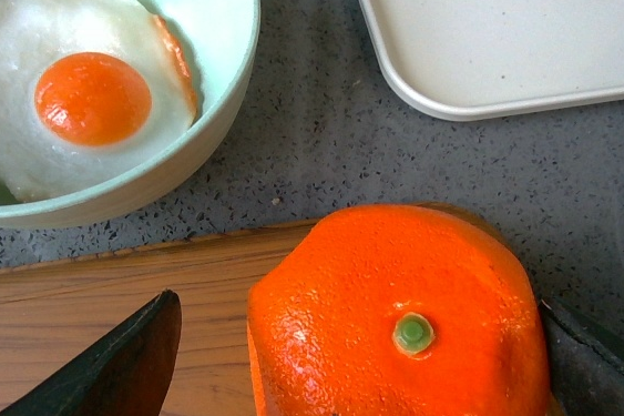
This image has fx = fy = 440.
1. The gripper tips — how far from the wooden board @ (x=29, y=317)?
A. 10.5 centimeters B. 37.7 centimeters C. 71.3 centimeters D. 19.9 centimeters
A. 10.5 centimeters
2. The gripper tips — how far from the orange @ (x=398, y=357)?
2.0 centimeters.
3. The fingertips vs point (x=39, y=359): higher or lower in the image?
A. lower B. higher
B. higher
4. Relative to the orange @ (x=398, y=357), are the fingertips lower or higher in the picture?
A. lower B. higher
B. higher
